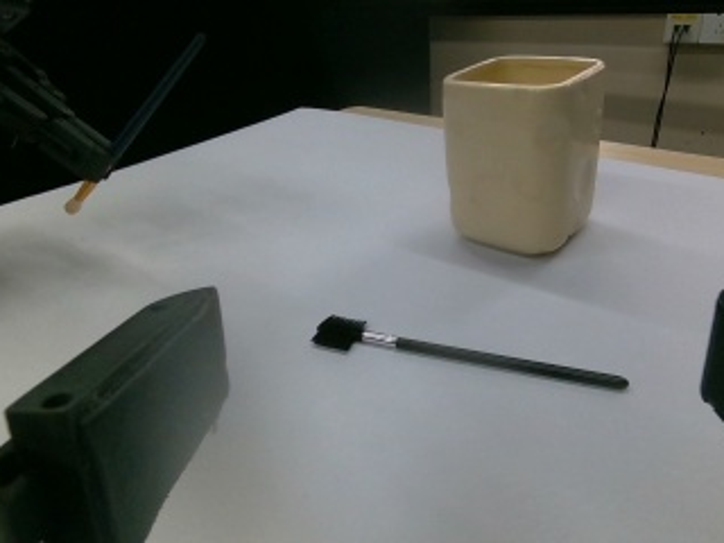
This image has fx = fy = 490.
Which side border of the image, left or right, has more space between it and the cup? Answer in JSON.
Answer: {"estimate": "left"}
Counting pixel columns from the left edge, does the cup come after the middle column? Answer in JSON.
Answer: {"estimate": "yes"}
